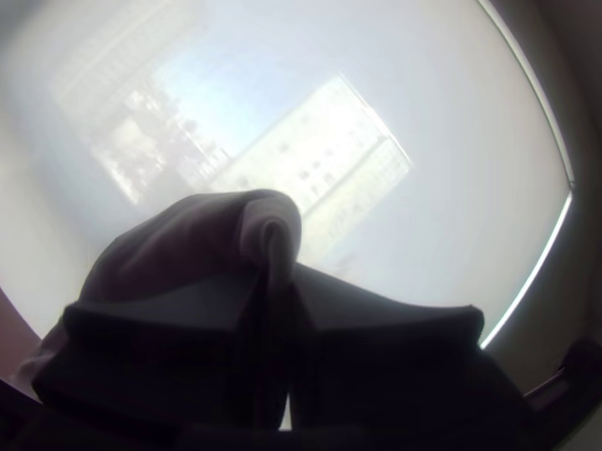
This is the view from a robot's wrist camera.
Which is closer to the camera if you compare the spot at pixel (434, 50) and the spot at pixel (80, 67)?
The spot at pixel (80, 67) is closest.

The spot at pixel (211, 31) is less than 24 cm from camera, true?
No.

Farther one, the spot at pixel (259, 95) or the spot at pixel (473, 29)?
The spot at pixel (473, 29).

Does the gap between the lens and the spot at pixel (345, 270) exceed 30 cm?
Yes.

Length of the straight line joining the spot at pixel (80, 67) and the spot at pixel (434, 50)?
Estimated: 71.4 cm.

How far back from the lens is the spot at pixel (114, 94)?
37.7 cm from the camera.

